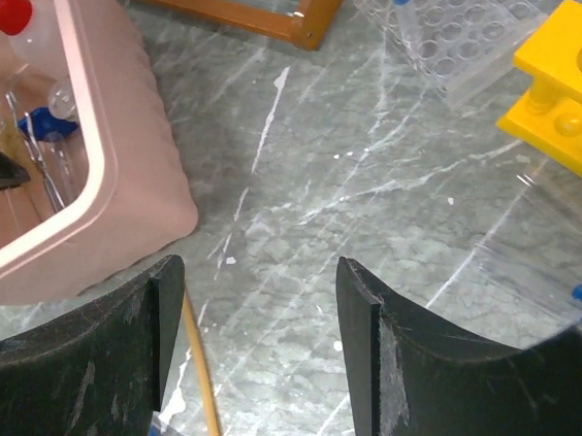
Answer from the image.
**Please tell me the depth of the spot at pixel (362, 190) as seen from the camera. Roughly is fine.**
346 mm

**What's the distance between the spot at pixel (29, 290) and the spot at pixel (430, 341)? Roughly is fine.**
355 mm

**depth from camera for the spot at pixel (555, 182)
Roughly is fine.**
299 mm

